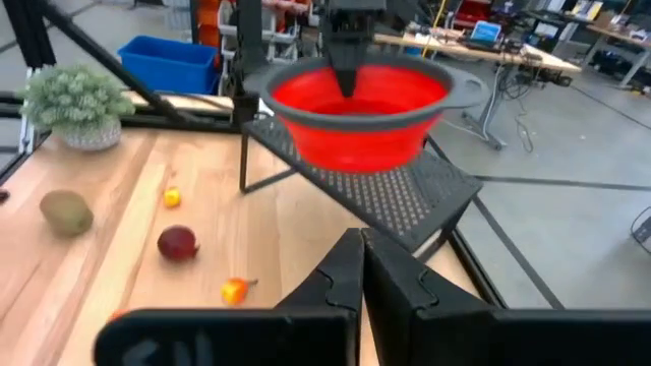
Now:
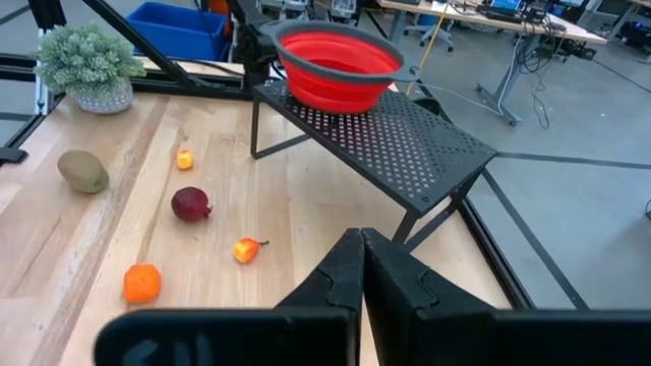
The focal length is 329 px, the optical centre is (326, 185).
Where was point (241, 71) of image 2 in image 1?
[230, 105]
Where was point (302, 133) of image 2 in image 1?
[292, 168]
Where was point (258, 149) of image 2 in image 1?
[247, 184]
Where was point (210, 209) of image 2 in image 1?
[197, 248]
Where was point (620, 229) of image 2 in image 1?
[609, 250]
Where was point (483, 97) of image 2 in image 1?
[469, 122]
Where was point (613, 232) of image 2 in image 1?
[602, 253]
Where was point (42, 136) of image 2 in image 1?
[25, 175]
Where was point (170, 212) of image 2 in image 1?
[156, 252]
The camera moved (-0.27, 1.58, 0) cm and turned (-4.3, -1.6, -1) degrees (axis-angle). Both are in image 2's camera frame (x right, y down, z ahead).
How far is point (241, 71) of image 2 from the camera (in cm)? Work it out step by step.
Match in image 1: (230, 105)
Lens distortion: small
Without the rotation = (230, 105) rotated by (4.3, 1.6, 1) degrees = (240, 77)
Disparity in y = 77 - 71 = 6 px, too small to triangulate
Estimated depth ≈ 82.3 cm
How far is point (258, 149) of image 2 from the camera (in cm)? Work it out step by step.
Match in image 1: (247, 184)
Lens distortion: small
Without the rotation = (247, 184) rotated by (4.3, 1.6, 1) degrees = (257, 158)
Disparity in y = 158 - 149 = 9 px, too small to triangulate
Estimated depth ≈ 61.6 cm
